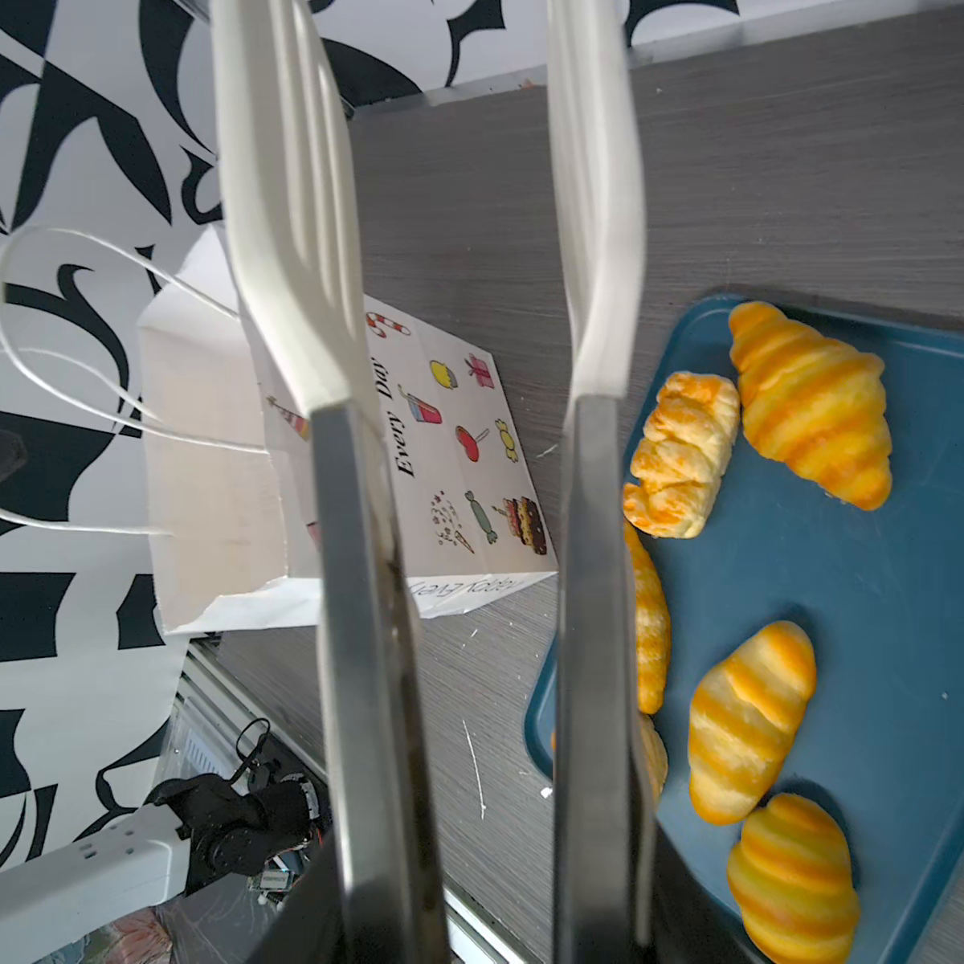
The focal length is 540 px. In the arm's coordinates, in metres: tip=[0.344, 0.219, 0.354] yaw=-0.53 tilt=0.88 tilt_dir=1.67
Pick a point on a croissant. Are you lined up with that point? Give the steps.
Croissant: pixel (814, 396)
Going straight down, the gripper lands at: (775, 660)
Error right in the picture ≈ 0.040 m
Error up in the picture ≈ 0.147 m
Picture right, in the arm's axes = (cos(yaw), sin(yaw)) = (cos(-0.53), sin(-0.53)) = (0.863, -0.506)
Picture up, in the arm's axes = (-sin(yaw), cos(yaw)) = (0.506, 0.863)
Move = error right · picture right + error up · picture up = 0.040 · (0.863, -0.506) + 0.147 · (0.506, 0.863) = (0.109, 0.107) m
Goal = tip + move = (0.344, 0.219) + (0.109, 0.107) = (0.453, 0.326) m
Distance to move = √(0.109² + 0.107²) = 0.153 m
Lined up (within 0.02 m)? 0.153 ≥ 0.02, so no
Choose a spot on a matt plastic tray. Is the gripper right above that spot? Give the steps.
Matt plastic tray: pixel (937, 594)
Going straight down, the gripper lands at: (775, 660)
Error right in the picture ≈ 0.087 m
Error up in the picture ≈ 0.037 m
Picture right, in the arm's axes = (cos(yaw), sin(yaw)) = (cos(-0.53), sin(-0.53)) = (0.863, -0.506)
Picture up, in the arm's axes = (-sin(yaw), cos(yaw)) = (0.506, 0.863)
Move = error right · picture right + error up · picture up = 0.087 · (0.863, -0.506) + 0.037 · (0.506, 0.863) = (0.094, -0.012) m
Goal = tip + move = (0.344, 0.219) + (0.094, -0.012) = (0.438, 0.207) m
Distance to move = √(0.094² + (-0.012)²) = 0.095 m
Lined up (within 0.02 m)? 0.095 ≥ 0.02, so no
